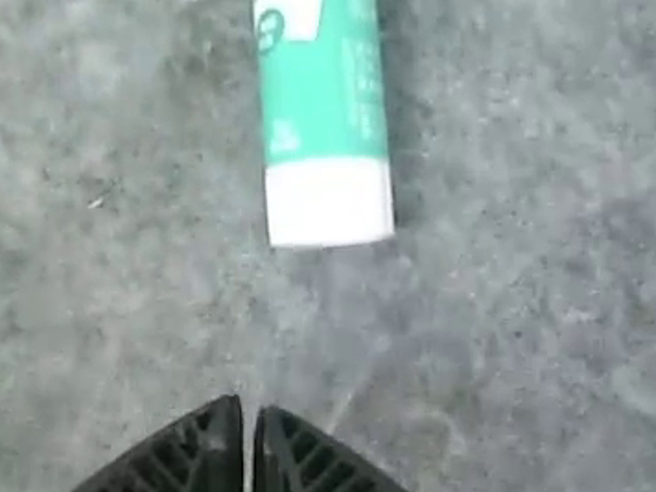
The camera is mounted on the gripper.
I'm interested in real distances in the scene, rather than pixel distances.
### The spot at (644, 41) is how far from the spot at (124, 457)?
Around 117 millimetres.

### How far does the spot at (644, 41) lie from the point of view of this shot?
It's 156 millimetres away.

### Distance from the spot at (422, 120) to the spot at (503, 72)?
approx 17 millimetres

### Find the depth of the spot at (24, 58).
Close to 142 millimetres.

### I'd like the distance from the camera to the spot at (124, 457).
It's 109 millimetres away.

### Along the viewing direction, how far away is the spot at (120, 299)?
141 millimetres from the camera.

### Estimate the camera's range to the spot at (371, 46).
I'd estimate 138 millimetres.

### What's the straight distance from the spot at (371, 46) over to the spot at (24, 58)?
Somewhere around 59 millimetres.

